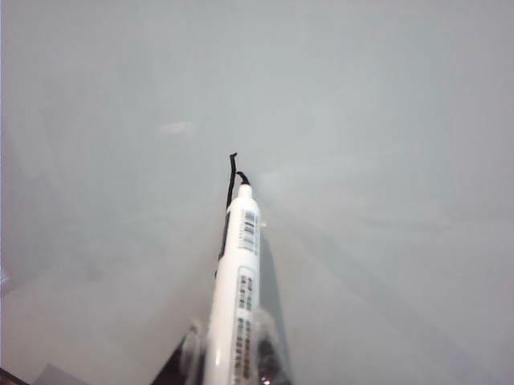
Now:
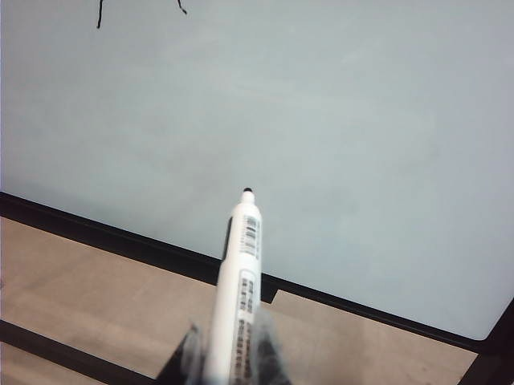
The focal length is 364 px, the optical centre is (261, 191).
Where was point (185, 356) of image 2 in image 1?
on the gripper
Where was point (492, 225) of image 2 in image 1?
out of view
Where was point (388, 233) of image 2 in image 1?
out of view
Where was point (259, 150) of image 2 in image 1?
out of view
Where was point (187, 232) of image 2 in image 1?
out of view
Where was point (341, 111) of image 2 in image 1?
out of view
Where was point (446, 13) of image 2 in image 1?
out of view
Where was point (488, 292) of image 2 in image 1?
out of view
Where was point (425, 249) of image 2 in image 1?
out of view
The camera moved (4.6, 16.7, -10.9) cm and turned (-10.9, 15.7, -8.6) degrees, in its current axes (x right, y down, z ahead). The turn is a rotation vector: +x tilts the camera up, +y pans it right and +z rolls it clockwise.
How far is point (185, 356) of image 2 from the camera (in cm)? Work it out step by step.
Same point in image 1: it moves with the camera, so can't triangulate
Estimated depth ≈ 8.3 cm
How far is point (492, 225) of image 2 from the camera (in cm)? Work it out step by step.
Same point in image 1: out of view, so can't triangulate
Estimated depth ≈ 30.1 cm
